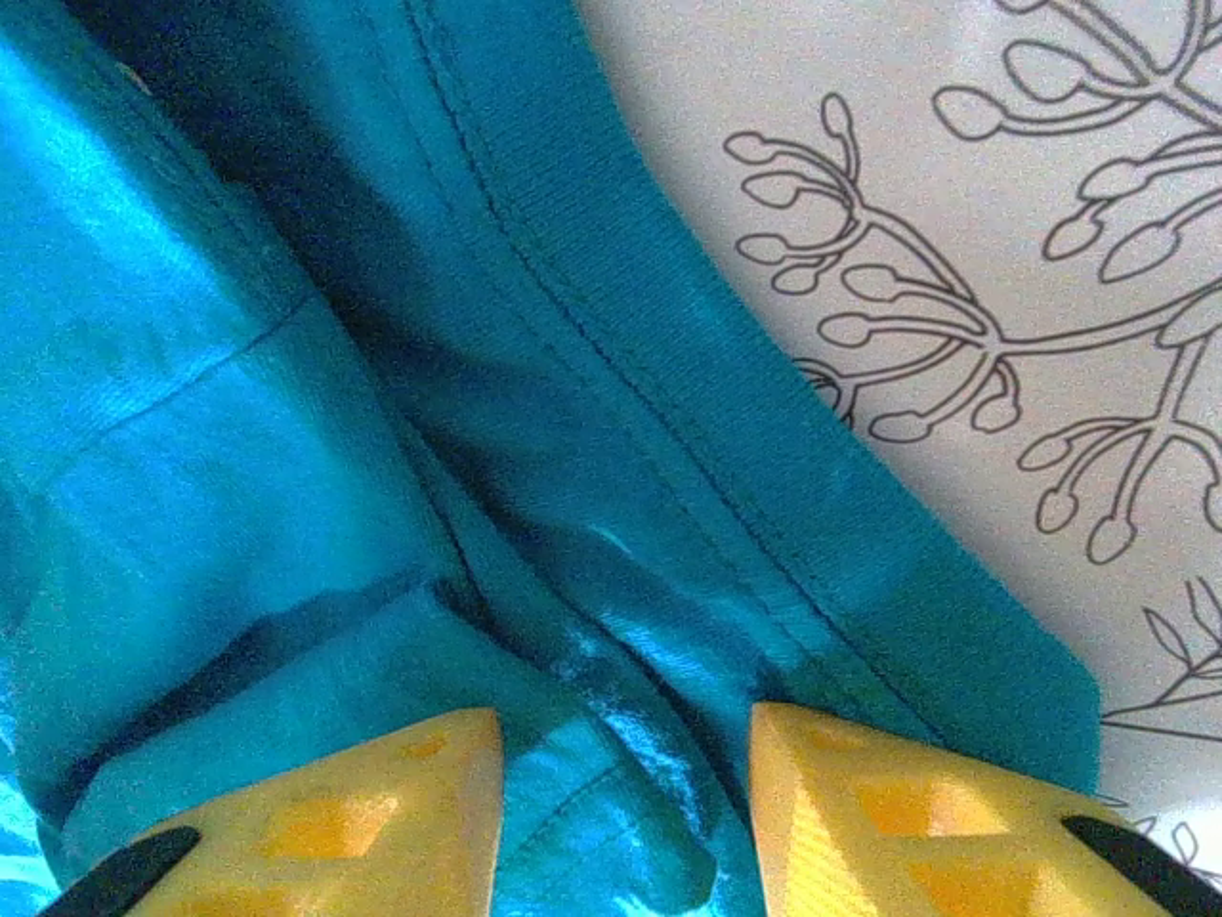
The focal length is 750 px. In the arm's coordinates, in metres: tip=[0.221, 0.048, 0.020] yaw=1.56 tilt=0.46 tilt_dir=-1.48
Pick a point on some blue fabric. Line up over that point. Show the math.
Blue fabric: at (396, 421)
Going straight down, the gripper lands at: (637, 723)
Offset right in the picture ≈ -0.029 m
Offset up in the picture ≈ 0.039 m
Picture right, in the arm's axes = (cos(yaw), sin(yaw)) = (cos(1.56), sin(1.56)) = (0.011, 1.000)
Picture up, in the arm's axes = (-sin(yaw), cos(yaw)) = (-1.000, 0.011)
Move = offset right × picture right + offset up × picture up = -0.029 × (0.011, 1.000) + 0.039 × (-1.000, 0.011) = (-0.039, -0.029) m
Goal = tip + move = (0.221, 0.048) + (-0.039, -0.029) = (0.182, 0.019) m
Distance to move = √((-0.039)² + (-0.029)²) = 0.049 m
Lined up already (within 0.02 m)? 0.049 ≥ 0.02, so no
